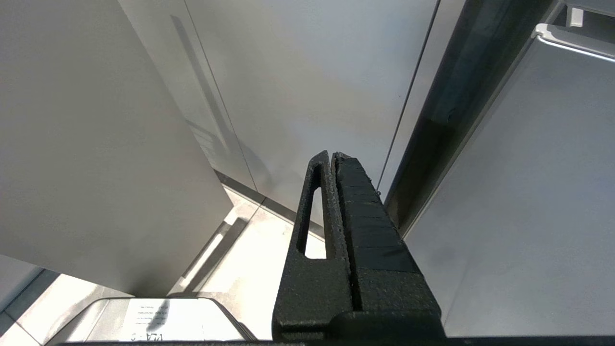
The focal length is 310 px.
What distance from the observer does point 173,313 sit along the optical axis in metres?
0.588

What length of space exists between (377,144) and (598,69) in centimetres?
26.1

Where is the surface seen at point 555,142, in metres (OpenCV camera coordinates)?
(0.149, -0.019, 0.185)

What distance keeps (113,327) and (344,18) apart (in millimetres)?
666

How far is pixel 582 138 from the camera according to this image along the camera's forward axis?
0.573 ft

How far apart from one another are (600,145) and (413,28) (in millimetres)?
156

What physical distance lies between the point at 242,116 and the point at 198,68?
10.7 cm

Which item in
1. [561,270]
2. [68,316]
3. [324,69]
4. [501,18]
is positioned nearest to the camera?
[501,18]

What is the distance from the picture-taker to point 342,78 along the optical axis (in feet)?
1.139

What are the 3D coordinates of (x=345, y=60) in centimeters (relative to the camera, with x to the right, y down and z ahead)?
(3.8, -12.0, 32.7)

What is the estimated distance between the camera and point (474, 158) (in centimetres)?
23.0

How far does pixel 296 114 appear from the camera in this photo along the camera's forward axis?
456 millimetres

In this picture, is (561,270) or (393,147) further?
(393,147)

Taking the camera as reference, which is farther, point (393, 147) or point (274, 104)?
point (274, 104)

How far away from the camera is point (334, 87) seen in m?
0.367

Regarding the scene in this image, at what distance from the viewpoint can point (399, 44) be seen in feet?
0.906

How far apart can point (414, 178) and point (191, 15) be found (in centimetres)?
36.8

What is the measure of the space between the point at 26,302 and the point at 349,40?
109.0cm

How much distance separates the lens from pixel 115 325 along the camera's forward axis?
0.586 metres

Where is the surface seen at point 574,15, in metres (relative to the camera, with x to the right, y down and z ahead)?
(0.130, -0.078, 0.151)

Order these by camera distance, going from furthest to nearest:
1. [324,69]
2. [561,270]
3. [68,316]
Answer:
[68,316], [324,69], [561,270]

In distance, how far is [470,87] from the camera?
0.269m
